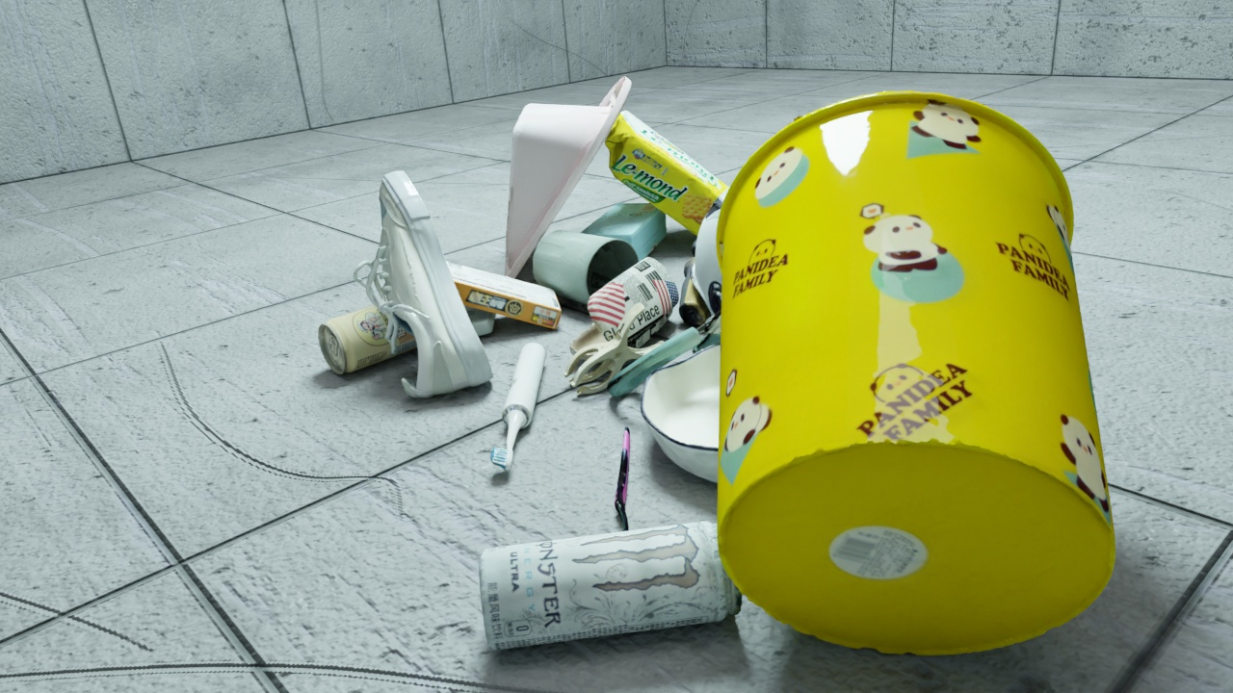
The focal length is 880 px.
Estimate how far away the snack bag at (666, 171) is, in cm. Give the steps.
Edge pixels: (608, 134), (710, 209)
Physical span ≈ 17.5 cm
Span in the image = √((710 − 608)² + (209 − 134)²) = 127 px
Distance = focal length × physical span ÷ span in the image = 880 × 17.5 ÷ 127 = 121.3 cm
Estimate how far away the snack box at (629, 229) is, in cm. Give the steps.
Edge pixels: (582, 231), (665, 215)
Physical span ≈ 11.6 cm
Span in the image = √((665 − 582)² + (231 − 215)²) = 85 px
Distance = focal length × physical span ÷ span in the image = 880 × 11.6 ÷ 85 = 120.1 cm
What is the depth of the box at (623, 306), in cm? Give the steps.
Edge pixels: (598, 335), (674, 282)
Physical span ≈ 9.5 cm
Span in the image = √((674 − 598)² + (335 − 282)²) = 93 px
Distance = focal length × physical span ÷ span in the image = 880 × 9.5 ÷ 93 = 89.9 cm
